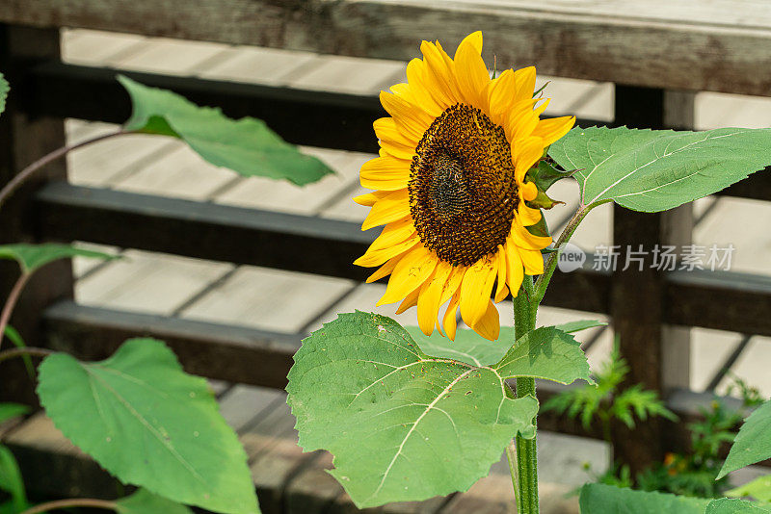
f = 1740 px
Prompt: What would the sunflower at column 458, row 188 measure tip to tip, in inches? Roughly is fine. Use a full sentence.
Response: At its longest, the sunflower at column 458, row 188 measures roughly 8 in.

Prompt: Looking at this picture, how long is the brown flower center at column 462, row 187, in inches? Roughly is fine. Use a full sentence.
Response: The maximum extent of the brown flower center at column 462, row 187 is roughly 4 in.

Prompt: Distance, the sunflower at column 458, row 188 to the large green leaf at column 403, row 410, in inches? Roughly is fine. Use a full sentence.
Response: The straight-line distance between the sunflower at column 458, row 188 and the large green leaf at column 403, row 410 is 6 in.

